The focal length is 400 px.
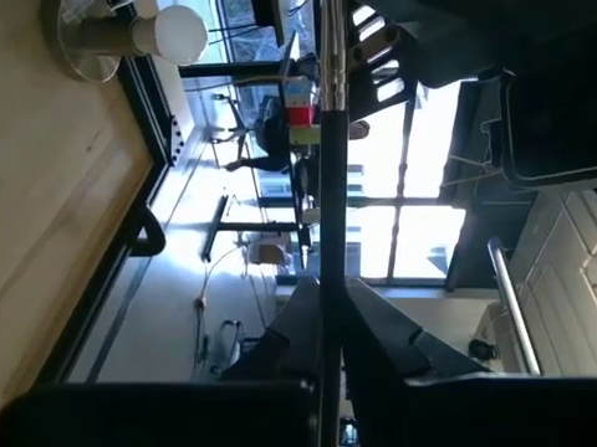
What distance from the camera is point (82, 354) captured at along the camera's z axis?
43.2 centimetres

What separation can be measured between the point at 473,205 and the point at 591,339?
162.4cm

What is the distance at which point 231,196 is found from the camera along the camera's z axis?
12.254 ft

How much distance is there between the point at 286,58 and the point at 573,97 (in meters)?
2.39

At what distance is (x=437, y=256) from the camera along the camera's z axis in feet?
16.49

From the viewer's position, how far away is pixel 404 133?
13.084 ft

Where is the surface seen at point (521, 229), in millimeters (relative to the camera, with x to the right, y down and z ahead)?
(2446, 61, 4403)

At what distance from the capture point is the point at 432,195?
14.610 ft

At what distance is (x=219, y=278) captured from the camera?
11.456ft

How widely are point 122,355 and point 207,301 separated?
1168 millimetres

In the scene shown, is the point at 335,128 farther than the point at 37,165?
No

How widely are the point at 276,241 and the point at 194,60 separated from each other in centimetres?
437.6

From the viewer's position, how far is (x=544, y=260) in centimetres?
399.1

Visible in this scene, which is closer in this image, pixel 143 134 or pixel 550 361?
pixel 143 134

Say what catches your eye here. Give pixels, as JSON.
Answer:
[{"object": "dark handle", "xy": [323, 266]}]

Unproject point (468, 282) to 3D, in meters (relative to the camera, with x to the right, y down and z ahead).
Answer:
(2.137, 0.744, 5.070)

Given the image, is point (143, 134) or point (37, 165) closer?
point (37, 165)

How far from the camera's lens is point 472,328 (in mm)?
5141
